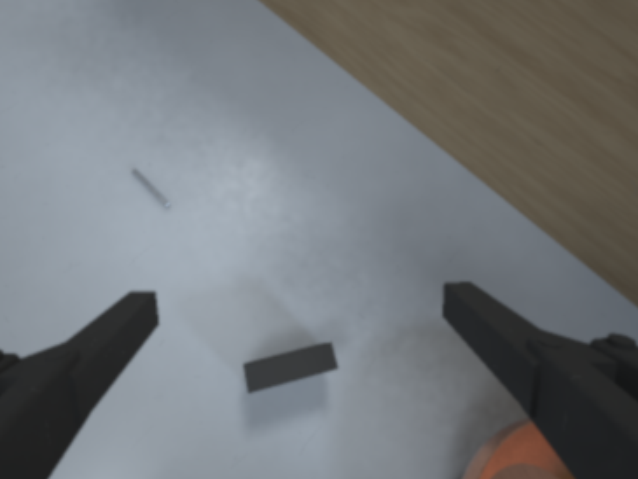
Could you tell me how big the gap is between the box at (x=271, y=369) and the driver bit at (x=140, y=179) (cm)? 12.5
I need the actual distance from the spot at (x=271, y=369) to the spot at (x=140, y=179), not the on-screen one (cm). 17.0
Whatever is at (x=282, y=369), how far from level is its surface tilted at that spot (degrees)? 0
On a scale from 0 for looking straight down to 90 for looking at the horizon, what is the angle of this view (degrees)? 20
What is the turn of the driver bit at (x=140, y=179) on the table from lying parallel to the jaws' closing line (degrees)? 45
